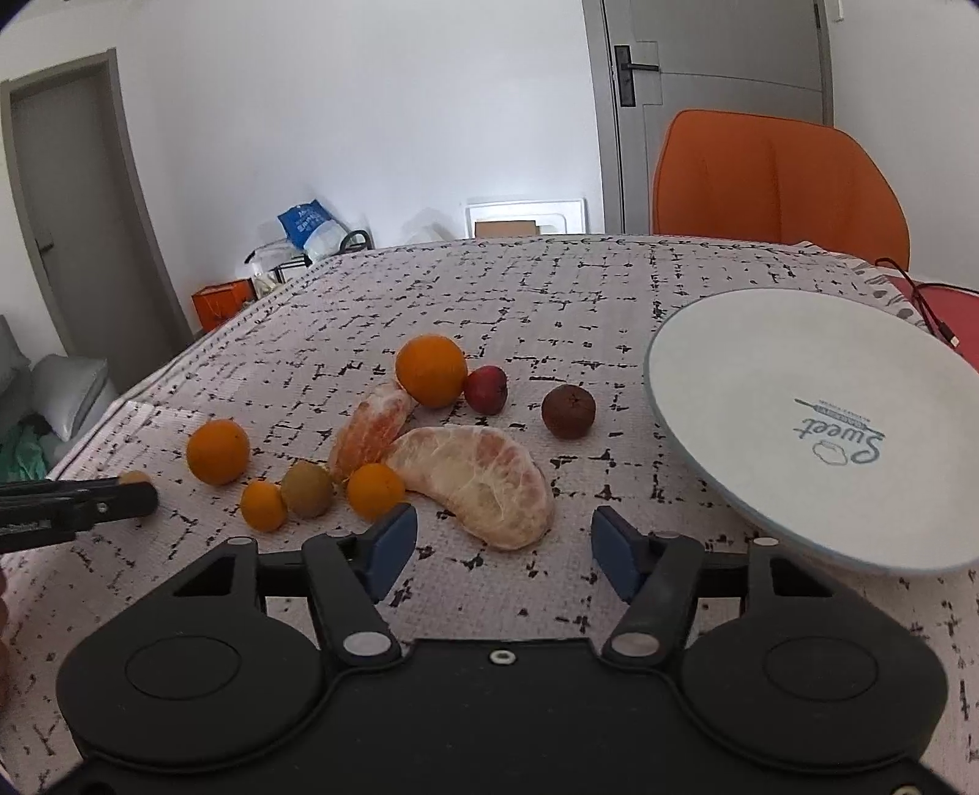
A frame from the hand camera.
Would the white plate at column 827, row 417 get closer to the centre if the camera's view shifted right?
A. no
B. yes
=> B.
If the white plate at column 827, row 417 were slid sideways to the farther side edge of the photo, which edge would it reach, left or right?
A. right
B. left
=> B.
